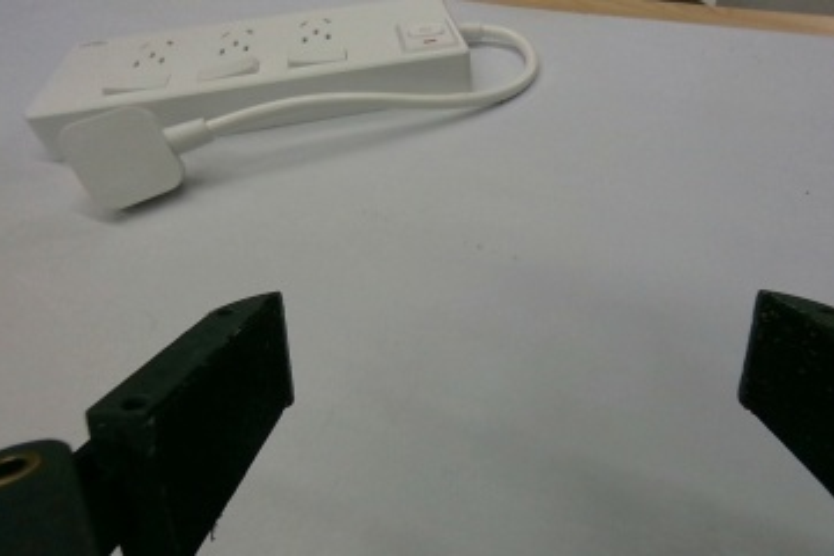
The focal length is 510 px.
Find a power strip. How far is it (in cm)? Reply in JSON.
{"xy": [385, 47], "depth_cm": 25.9}
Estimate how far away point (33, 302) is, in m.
0.18
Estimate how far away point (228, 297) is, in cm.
18.0
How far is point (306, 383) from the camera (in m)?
0.15
